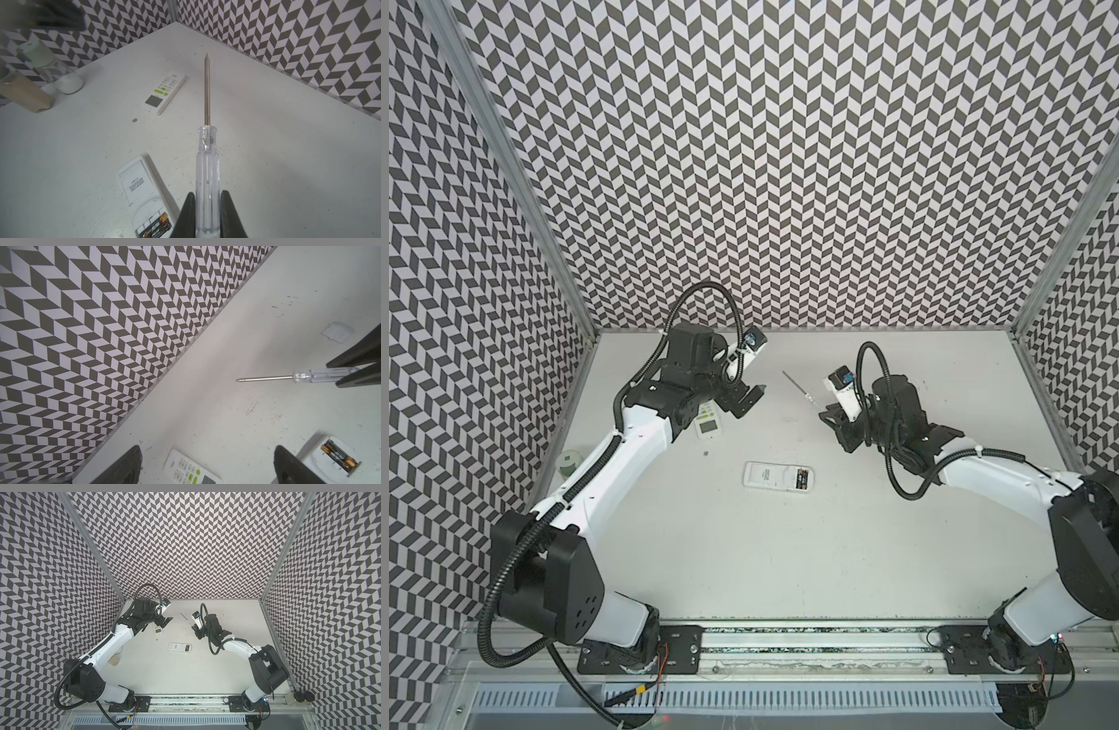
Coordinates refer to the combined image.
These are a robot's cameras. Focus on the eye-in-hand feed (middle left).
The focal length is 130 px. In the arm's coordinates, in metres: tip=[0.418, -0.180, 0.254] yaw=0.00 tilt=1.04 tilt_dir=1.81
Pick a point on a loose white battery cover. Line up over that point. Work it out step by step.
Loose white battery cover: at (337, 331)
Where the gripper would land: (244, 456)
Error right in the image: about 0.261 m
Error up in the image: about 0.245 m
Image right, in the arm's axes = (cos(yaw), sin(yaw)) = (cos(0.00), sin(0.00)) = (1.000, 0.000)
Image up, in the arm's axes = (-sin(yaw), cos(yaw)) = (0.000, 1.000)
Move = error right * image right + error up * image up = 0.261 * (1.000, 0.000) + 0.245 * (0.000, 1.000) = (0.261, 0.245) m
Goal = tip + move = (0.418, -0.180) + (0.261, 0.245) = (0.679, 0.065) m
Distance to move = sqrt(0.261^2 + 0.245^2) = 0.358 m
Lined up to begin with (within 0.02 m)? 0.358 >= 0.02, so no
